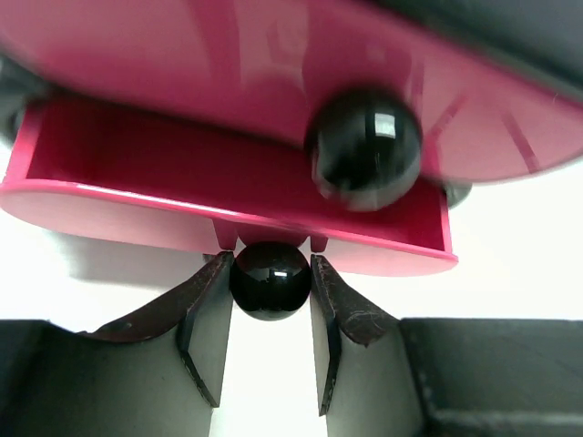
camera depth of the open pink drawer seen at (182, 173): 16.0 cm.
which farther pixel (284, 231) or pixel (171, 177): Pixel (171, 177).
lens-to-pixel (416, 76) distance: 9.1 cm.
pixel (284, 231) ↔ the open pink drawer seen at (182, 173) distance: 6.0 cm.
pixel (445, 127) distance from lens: 11.0 cm.
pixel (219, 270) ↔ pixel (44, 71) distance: 7.8 cm.
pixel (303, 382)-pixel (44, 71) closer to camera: Pixel (44, 71).
